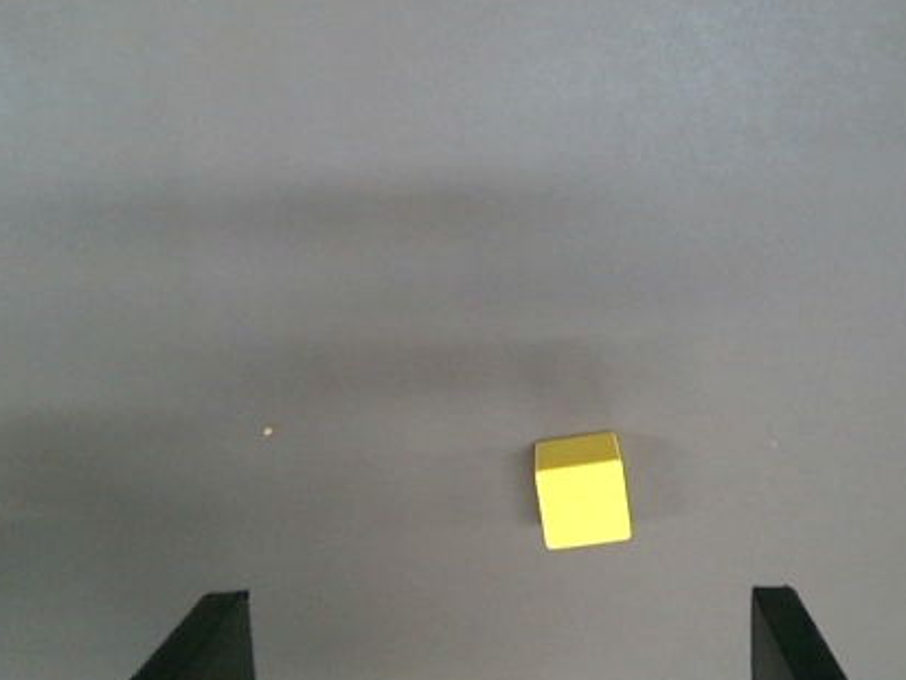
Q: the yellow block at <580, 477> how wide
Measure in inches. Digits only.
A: 2.0
